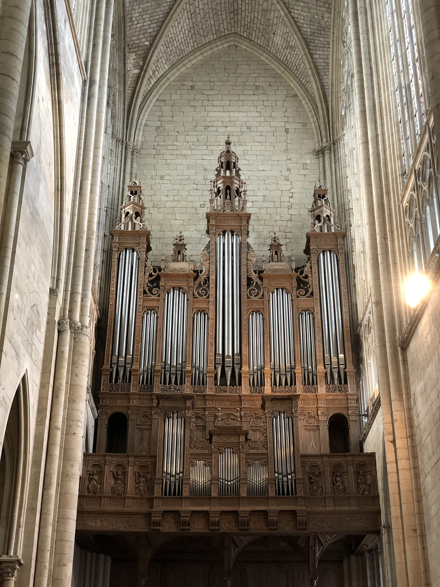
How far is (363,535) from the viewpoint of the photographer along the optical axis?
50.4 ft

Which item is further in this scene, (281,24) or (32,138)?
(281,24)

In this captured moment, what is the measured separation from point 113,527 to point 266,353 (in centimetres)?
606

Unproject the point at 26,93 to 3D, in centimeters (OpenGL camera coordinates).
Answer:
(-305, 316, -1148)

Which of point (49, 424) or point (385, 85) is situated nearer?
point (49, 424)

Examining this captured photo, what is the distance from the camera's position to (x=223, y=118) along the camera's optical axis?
24.6 meters

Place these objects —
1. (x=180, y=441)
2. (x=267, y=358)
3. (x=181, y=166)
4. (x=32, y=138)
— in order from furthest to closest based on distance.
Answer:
(x=181, y=166), (x=267, y=358), (x=180, y=441), (x=32, y=138)

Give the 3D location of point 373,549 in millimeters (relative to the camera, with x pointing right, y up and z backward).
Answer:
(3542, -5895, -16797)

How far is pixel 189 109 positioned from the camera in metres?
24.8

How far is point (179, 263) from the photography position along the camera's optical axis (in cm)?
2002

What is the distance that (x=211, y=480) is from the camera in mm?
14945

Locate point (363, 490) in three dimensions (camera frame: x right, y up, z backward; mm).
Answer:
(2967, -4083, -15078)

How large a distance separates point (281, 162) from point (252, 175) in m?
1.08

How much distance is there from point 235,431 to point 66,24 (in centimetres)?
893

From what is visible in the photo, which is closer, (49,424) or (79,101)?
(49,424)

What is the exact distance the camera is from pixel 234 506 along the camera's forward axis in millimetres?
14703

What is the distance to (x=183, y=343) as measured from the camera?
61.4 feet

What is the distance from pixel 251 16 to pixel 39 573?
1984cm

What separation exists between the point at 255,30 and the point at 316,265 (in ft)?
33.7

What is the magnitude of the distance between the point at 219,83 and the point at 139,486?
15383 mm

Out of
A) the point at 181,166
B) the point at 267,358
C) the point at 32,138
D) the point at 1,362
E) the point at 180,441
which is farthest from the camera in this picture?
the point at 181,166

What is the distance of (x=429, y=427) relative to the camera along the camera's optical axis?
480 inches

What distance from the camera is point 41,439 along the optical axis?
12656 millimetres
